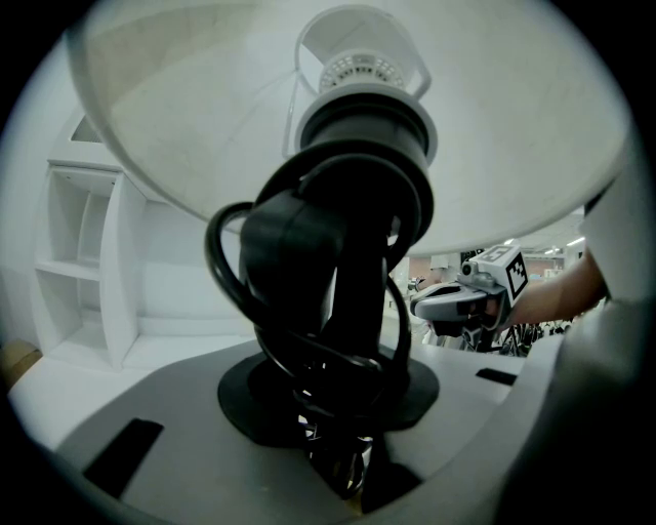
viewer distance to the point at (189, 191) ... 33.7cm
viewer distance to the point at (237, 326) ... 56.7cm
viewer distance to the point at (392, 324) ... 111.1cm
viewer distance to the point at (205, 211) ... 49.8cm
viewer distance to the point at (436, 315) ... 17.5cm
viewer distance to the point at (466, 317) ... 16.1cm
